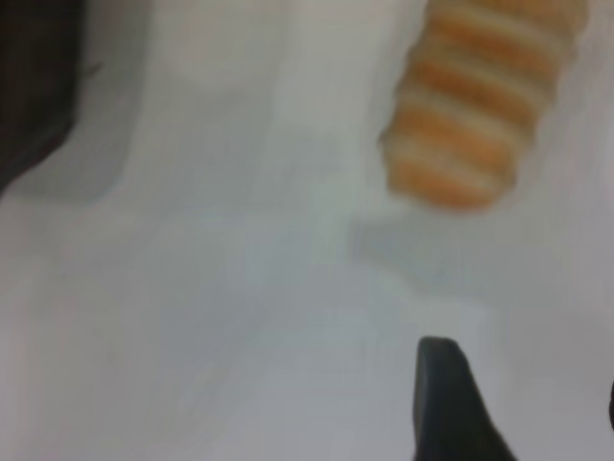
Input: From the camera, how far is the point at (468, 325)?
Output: That's 28.5 cm.
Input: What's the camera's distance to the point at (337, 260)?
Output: The point at (337, 260) sits about 28.9 cm away.
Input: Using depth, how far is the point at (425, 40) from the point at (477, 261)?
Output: It's about 10.6 cm.
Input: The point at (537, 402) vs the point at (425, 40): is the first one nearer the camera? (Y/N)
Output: N
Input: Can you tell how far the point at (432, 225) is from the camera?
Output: 27.9 cm.
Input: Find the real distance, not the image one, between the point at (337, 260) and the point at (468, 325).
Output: roughly 7.1 cm
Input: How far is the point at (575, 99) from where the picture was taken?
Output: The camera is 26.0 cm from the point at (575, 99).
